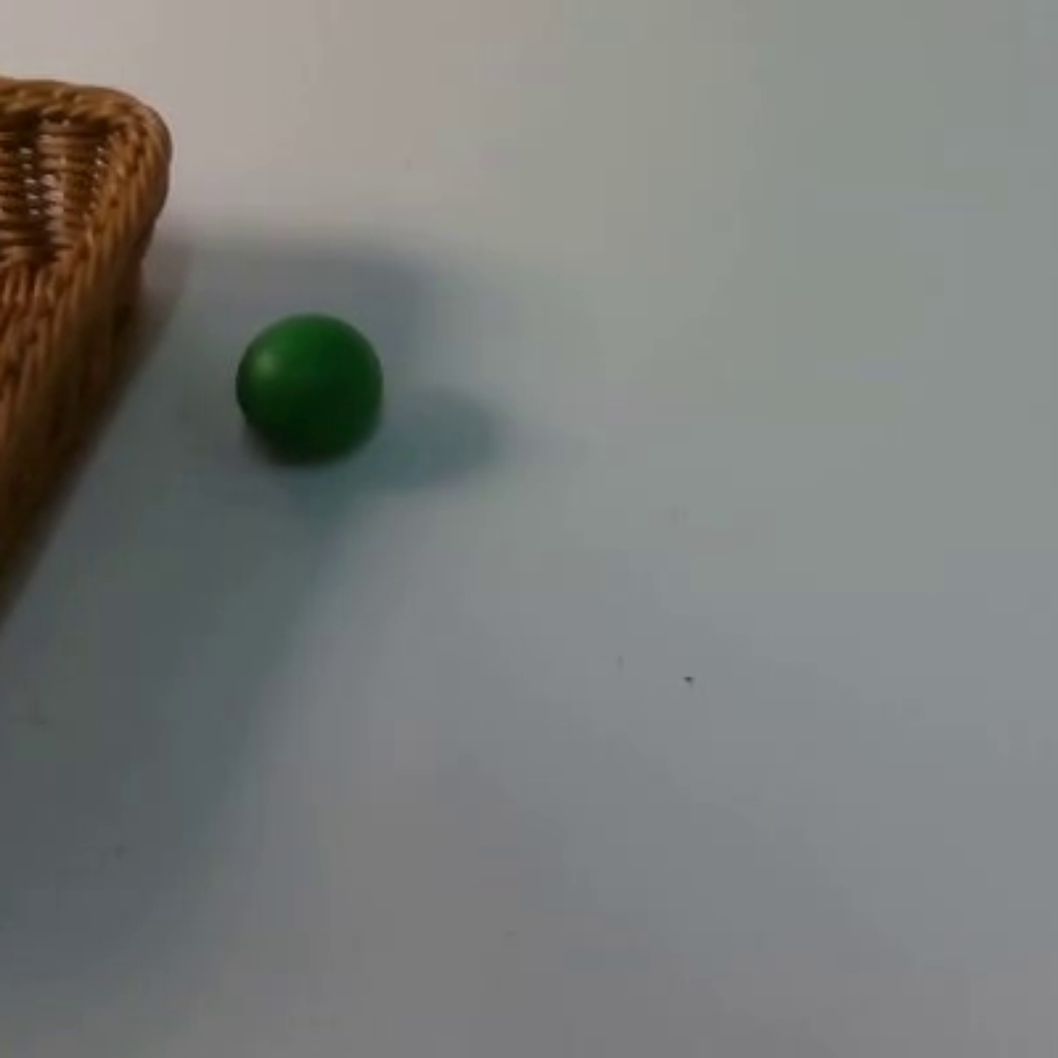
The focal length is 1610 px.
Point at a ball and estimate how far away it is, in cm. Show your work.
Position in the image: (310, 384)
Opposite edges: (310, 316), (310, 464)
Size in the image = 464 - 316 = 148 px
Actual size ~ 4.5 cm
Distance = focal length * actual size / size in the image = 1610 * 4.5 / 148 = 49.0 cm
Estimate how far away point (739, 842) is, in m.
0.41
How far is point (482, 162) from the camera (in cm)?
60.3
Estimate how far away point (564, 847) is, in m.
0.41
